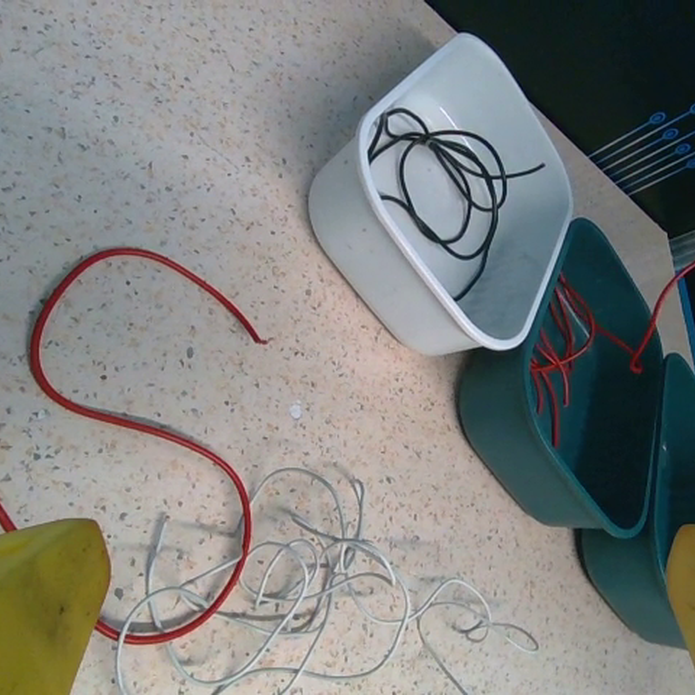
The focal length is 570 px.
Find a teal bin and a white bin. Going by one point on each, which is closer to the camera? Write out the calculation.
Teal bin: pixel (691, 493), depth ≈ 56.0 cm
White bin: pixel (462, 90), depth ≈ 45.2 cm
Compare the depths: 45.2 < 56.0
Closer to the camera: white bin
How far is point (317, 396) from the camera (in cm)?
31.0
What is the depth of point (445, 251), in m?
0.427
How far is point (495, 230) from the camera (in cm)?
47.5
